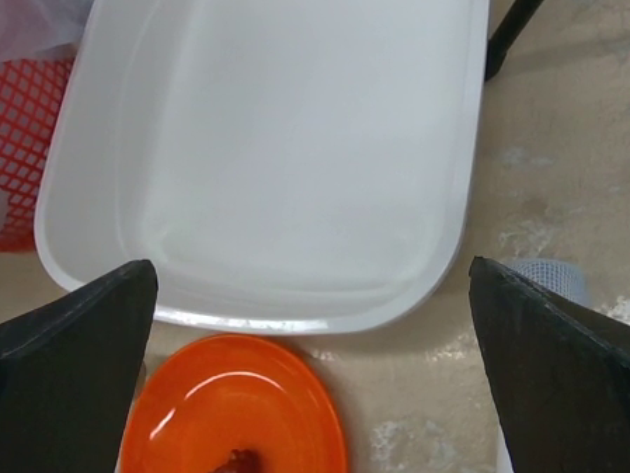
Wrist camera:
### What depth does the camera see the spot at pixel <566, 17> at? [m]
~0.35m

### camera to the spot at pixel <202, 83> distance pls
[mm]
~436mm

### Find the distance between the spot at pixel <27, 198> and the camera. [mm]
~377mm

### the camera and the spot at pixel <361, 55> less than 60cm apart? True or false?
true

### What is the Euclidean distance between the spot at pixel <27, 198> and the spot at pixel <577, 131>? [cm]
~36cm

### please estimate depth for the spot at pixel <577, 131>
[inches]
~13in

